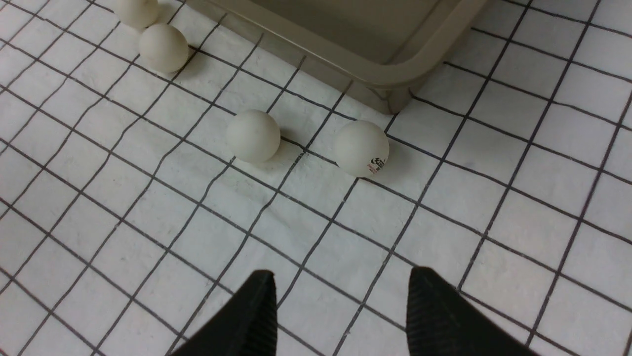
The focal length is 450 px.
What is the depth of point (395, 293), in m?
0.294
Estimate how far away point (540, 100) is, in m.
0.339
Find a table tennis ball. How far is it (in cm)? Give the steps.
Pixel: (163, 47)
Opposite edges: (163, 23), (163, 72)
Size in pixels = 72 − 23 = 49 px
True size ≈ 4.0 cm
Depth = focal length × true size ÷ size in pixels = 450 × 4.0 ÷ 49 = 36.7 cm
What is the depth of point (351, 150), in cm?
30.7
